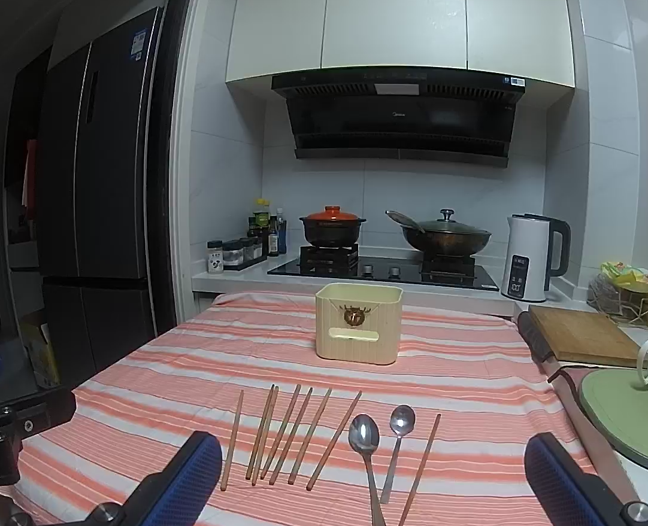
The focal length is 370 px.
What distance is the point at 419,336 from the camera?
0.816 metres

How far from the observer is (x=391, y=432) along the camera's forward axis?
0.461 m

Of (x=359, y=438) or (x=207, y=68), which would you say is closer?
(x=359, y=438)

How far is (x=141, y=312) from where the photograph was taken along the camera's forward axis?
1222 mm

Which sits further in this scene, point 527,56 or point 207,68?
point 207,68

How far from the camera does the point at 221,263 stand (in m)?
1.256

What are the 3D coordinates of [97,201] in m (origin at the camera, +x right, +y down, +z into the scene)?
(-0.891, -0.273, 1.238)

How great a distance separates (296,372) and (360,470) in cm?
28.1

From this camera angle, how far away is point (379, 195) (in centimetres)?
157.1

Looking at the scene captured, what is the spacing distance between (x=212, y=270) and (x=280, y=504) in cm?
100.7

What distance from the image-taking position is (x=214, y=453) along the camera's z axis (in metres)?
0.104

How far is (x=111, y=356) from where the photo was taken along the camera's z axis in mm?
1328

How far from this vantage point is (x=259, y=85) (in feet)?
4.488

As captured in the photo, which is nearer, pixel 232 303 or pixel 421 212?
pixel 232 303

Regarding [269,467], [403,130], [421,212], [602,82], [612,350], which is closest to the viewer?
[269,467]

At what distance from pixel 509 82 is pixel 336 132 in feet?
2.267

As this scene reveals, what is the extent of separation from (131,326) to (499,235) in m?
1.529

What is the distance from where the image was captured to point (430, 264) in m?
1.238

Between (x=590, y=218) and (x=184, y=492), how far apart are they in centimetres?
118.9

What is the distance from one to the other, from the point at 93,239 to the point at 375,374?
1.244 meters

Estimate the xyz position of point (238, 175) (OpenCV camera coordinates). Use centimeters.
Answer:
(-35.8, -36.7, 147.2)

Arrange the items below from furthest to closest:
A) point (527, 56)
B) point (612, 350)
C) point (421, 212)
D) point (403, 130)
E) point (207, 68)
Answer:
point (421, 212) → point (403, 130) → point (207, 68) → point (527, 56) → point (612, 350)

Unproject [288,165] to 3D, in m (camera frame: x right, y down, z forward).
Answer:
(-0.170, -0.453, 1.660)
